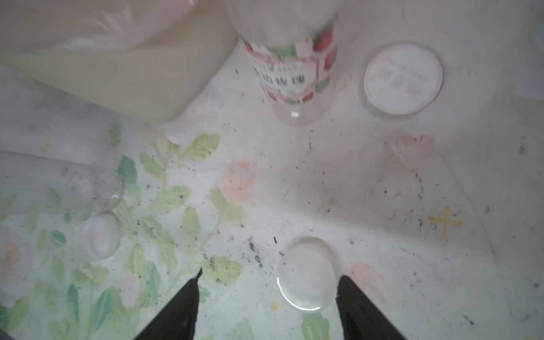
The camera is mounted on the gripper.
Prompt: how far the white lid from gripper fingers
In centimetres, please. Number only.
Response: 20.1

